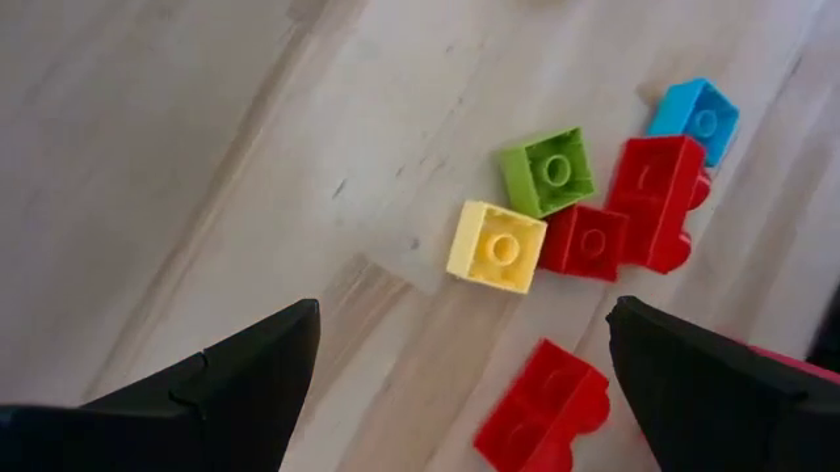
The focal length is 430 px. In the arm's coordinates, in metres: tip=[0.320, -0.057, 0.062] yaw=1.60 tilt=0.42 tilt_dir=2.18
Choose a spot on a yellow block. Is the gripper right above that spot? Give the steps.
Yellow block: pixel (494, 255)
Where the gripper would land: (384, 264)
Error right in the image: about 0.042 m
Error up in the image: about 0.005 m
Image right, in the arm's axes = (cos(yaw), sin(yaw)) = (cos(1.60), sin(1.60)) = (-0.029, 1.000)
Image up, in the arm's axes = (-sin(yaw), cos(yaw)) = (-1.000, -0.029)
Move = error right * image right + error up * image up = 0.042 * (-0.029, 1.000) + 0.005 * (-1.000, -0.029) = (-0.006, 0.042) m
New position = tip + move = (0.320, -0.057) + (-0.006, 0.042) = (0.314, -0.015) m
Distance to move = sqrt((-0.006)^2 + 0.042^2) = 0.042 m
Lined up (within 0.02 m)? 0.042 >= 0.02, so no
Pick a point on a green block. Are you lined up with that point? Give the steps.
Green block: pixel (546, 172)
Where the gripper would land: (384, 264)
Error right in the image: about 0.065 m
Error up in the image: about 0.039 m
Image right, in the arm's axes = (cos(yaw), sin(yaw)) = (cos(1.60), sin(1.60)) = (-0.029, 1.000)
Image up, in the arm's axes = (-sin(yaw), cos(yaw)) = (-1.000, -0.029)
Move = error right * image right + error up * image up = 0.065 * (-0.029, 1.000) + 0.039 * (-1.000, -0.029) = (-0.041, 0.064) m
New position = tip + move = (0.320, -0.057) + (-0.041, 0.064) = (0.279, 0.007) m
Distance to move = sqrt((-0.041)^2 + 0.064^2) = 0.076 m
Lined up (within 0.02 m)? 0.076 >= 0.02, so no
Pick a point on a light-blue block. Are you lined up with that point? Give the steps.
Light-blue block: pixel (698, 113)
Where the gripper would land: (384, 264)
Error right in the image: about 0.152 m
Error up in the image: about 0.069 m
Image right, in the arm's axes = (cos(yaw), sin(yaw)) = (cos(1.60), sin(1.60)) = (-0.029, 1.000)
Image up, in the arm's axes = (-sin(yaw), cos(yaw)) = (-1.000, -0.029)
Move = error right * image right + error up * image up = 0.152 * (-0.029, 1.000) + 0.069 * (-1.000, -0.029) = (-0.073, 0.150) m
New position = tip + move = (0.320, -0.057) + (-0.073, 0.150) = (0.247, 0.093) m
Distance to move = sqrt((-0.073)^2 + 0.150^2) = 0.167 m
Lined up (within 0.02 m)? 0.167 >= 0.02, so no
